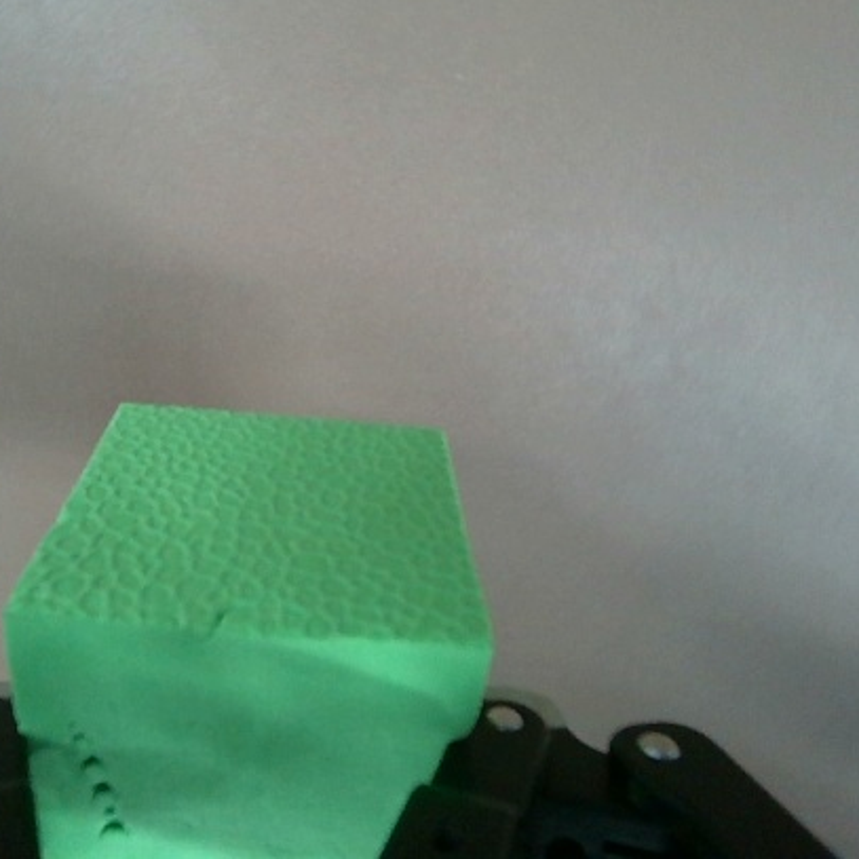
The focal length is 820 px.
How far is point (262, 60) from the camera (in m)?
0.225
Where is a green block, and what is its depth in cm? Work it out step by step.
Position in the image: (252, 642)
Endpoints: (7, 632), (488, 632)
Size in pixels = 488 - 7 = 481 px
Physical size ~ 6.0 cm
Distance = focal length * physical size / size in pixels = 820 * 6.0 / 481 = 10.2 cm
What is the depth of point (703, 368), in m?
0.244
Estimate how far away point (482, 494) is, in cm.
25.5
